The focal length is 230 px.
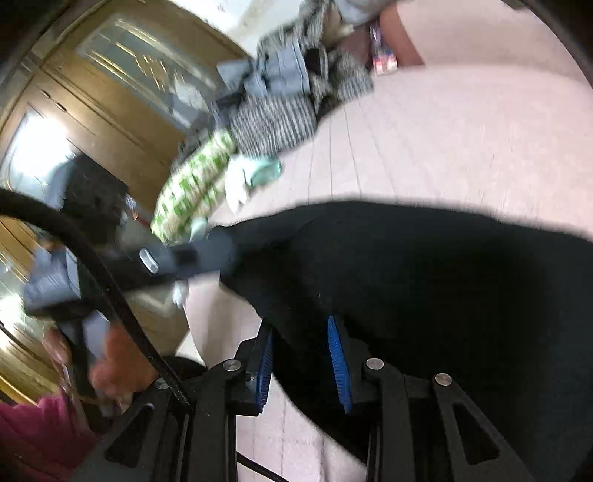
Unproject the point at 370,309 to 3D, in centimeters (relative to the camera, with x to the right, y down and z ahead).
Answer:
(3.8, 2.5, 11.3)

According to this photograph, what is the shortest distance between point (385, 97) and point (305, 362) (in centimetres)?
37.8

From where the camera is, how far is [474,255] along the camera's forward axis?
92 millimetres

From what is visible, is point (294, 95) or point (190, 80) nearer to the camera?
point (294, 95)

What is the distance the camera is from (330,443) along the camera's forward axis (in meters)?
0.093

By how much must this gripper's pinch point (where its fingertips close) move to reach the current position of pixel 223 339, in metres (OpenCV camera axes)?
(-0.070, 0.036, 0.068)

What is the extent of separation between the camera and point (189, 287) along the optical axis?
327mm

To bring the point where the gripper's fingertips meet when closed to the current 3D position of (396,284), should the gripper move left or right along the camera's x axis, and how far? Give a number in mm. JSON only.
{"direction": "right", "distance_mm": 50}

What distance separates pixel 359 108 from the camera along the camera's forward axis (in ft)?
0.996

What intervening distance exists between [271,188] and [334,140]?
118mm

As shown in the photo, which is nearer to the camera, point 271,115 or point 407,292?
point 407,292

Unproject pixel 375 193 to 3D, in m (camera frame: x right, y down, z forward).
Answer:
(0.067, -0.058, 0.181)

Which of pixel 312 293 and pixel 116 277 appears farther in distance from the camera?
pixel 312 293

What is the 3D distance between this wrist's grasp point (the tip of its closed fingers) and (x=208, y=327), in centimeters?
14.2

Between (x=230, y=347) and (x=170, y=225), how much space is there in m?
0.390

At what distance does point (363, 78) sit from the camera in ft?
1.190

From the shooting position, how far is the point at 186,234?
495 millimetres

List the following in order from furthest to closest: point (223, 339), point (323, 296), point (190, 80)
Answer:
point (190, 80) → point (223, 339) → point (323, 296)

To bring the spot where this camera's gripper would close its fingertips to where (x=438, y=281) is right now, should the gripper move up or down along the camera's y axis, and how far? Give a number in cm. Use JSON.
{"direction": "up", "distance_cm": 2.6}

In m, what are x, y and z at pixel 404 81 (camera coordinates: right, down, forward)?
(0.187, -0.316, 0.271)

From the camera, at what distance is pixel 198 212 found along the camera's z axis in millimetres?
495

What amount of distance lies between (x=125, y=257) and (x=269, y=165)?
32.5cm

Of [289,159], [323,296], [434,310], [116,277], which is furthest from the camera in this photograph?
[289,159]

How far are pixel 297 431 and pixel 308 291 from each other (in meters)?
0.085

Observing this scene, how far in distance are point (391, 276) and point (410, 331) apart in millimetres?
31

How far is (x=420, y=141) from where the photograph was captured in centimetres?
17.3

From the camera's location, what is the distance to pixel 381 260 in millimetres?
117
